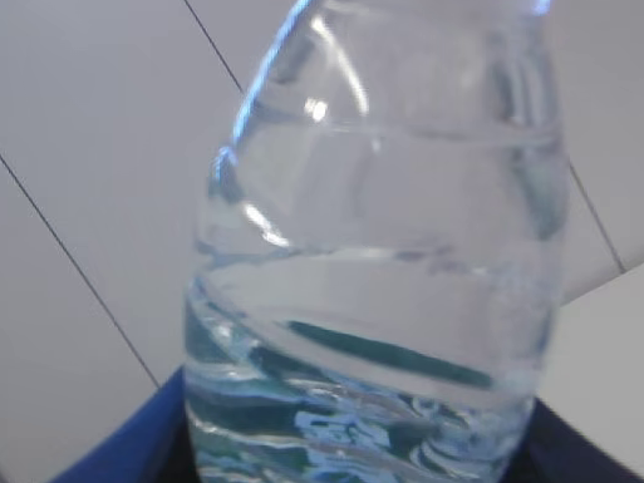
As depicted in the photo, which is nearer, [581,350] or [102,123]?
[102,123]

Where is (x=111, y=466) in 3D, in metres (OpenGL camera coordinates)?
(-0.027, -0.029, -0.081)

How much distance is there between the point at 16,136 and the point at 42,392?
341 mm

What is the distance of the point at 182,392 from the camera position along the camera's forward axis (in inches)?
3.97

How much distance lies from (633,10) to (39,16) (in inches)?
31.62

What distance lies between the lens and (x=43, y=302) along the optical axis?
820 millimetres

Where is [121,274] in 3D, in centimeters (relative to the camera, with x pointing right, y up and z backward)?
(-26.3, -4.3, -81.4)

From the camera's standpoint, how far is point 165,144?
2.499 ft

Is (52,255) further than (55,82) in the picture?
Yes

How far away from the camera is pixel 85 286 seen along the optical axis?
2.682ft

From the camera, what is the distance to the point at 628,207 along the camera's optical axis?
0.991 meters

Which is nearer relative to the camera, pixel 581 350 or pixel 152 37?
pixel 152 37

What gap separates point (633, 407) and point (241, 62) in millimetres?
618

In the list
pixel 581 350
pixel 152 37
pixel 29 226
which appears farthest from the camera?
pixel 581 350

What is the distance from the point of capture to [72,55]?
2.435 ft

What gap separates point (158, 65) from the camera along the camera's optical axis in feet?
2.425

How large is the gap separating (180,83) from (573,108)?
591 mm

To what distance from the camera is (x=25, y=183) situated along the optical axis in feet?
2.567

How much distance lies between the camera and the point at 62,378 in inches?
33.13

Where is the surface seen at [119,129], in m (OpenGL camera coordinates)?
(-0.246, 0.136, -0.758)

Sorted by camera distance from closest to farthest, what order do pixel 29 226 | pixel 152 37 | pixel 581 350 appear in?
pixel 152 37, pixel 29 226, pixel 581 350

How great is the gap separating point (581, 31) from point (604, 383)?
0.499 meters

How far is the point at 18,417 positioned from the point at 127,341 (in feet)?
0.604
